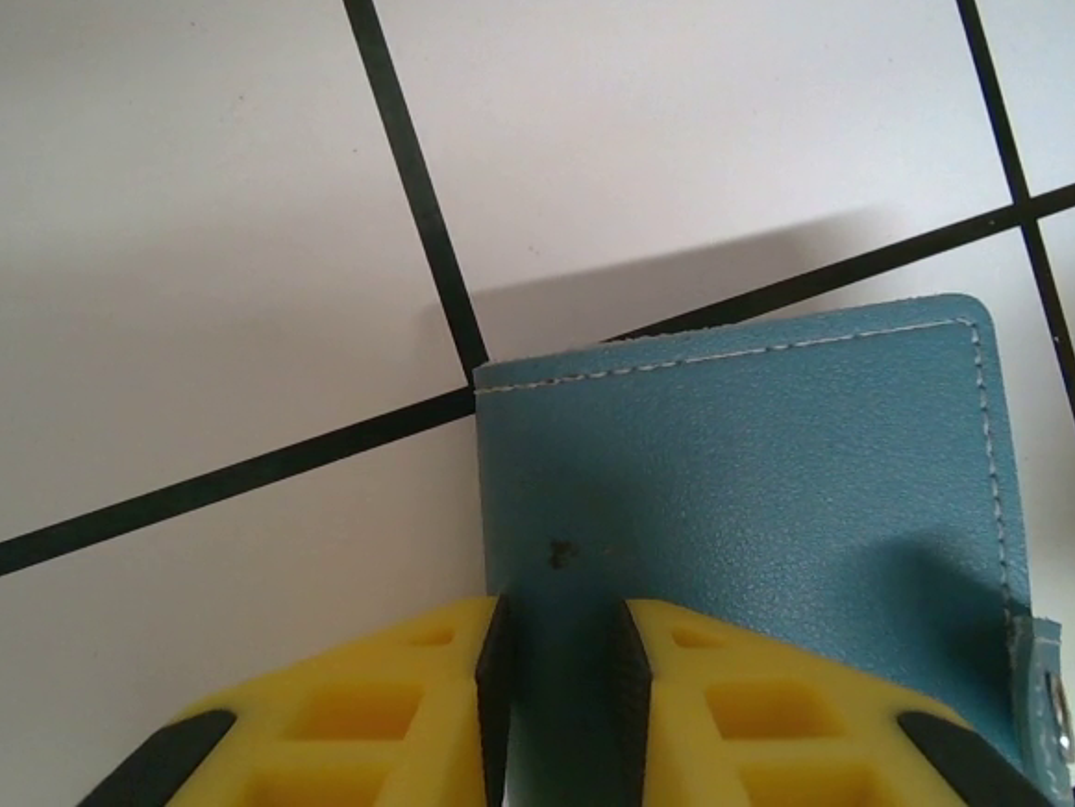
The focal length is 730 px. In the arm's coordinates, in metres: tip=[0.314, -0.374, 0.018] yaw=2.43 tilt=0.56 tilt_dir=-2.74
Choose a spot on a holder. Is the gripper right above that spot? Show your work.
Holder: pixel (763, 474)
Going straight down, the gripper lands at: (566, 633)
Offset right in the picture ≈ 0.024 m
Offset up in the picture ≈ 0.021 m
Picture right, in the arm's axes = (cos(yaw), sin(yaw)) = (cos(2.43), sin(2.43)) = (-0.757, 0.653)
Picture up, in the arm's axes = (-sin(yaw), cos(yaw)) = (-0.653, -0.757)
Move = offset right × picture right + offset up × picture up = 0.024 × (-0.757, 0.653) + 0.021 × (-0.653, -0.757) = (-0.032, 0.000) m
Goal = tip + move = (0.314, -0.374) + (-0.032, 0.000) = (0.282, -0.374) m
Distance to move = √((-0.032)² + 0.000²) = 0.032 m
Lined up (within 0.02 m)? 0.032 ≥ 0.02, so no
